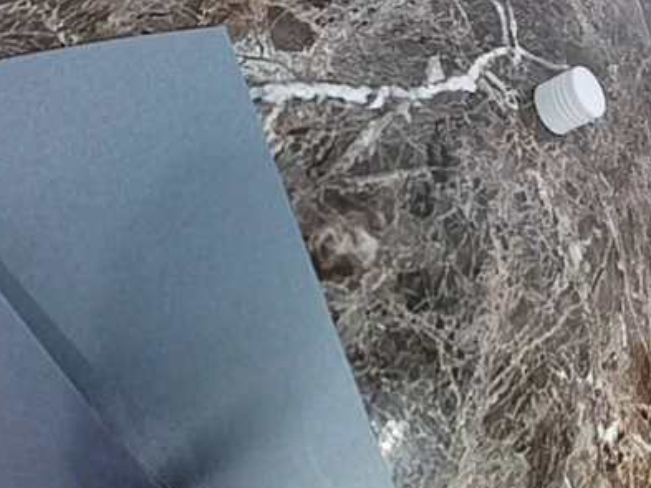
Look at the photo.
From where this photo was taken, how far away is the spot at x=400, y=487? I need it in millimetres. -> 153 millimetres
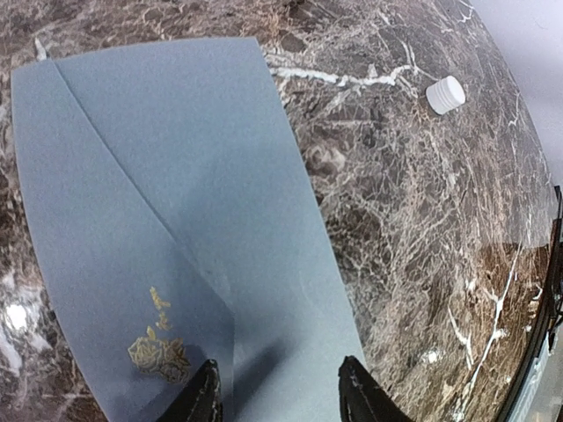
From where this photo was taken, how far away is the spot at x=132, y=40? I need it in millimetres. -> 105 millimetres
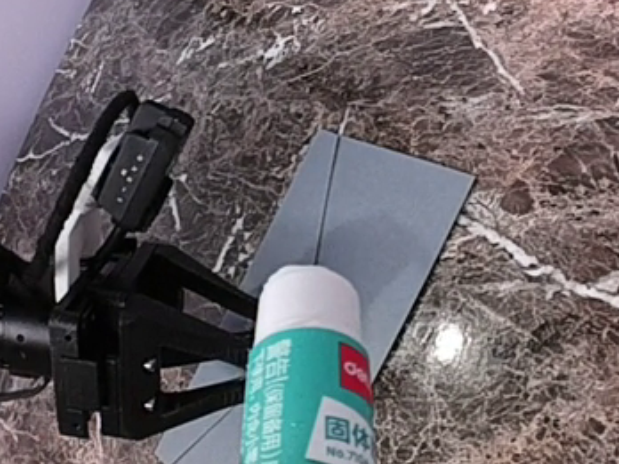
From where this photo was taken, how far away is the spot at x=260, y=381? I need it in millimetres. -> 103 millimetres
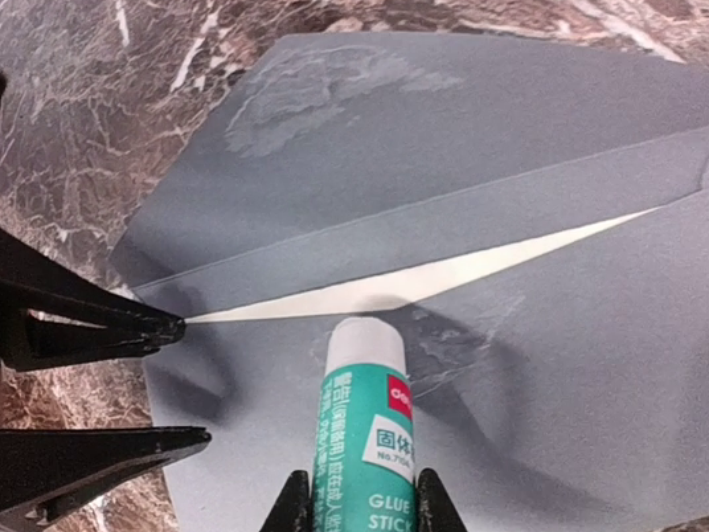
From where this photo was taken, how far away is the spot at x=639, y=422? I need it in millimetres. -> 103 millimetres
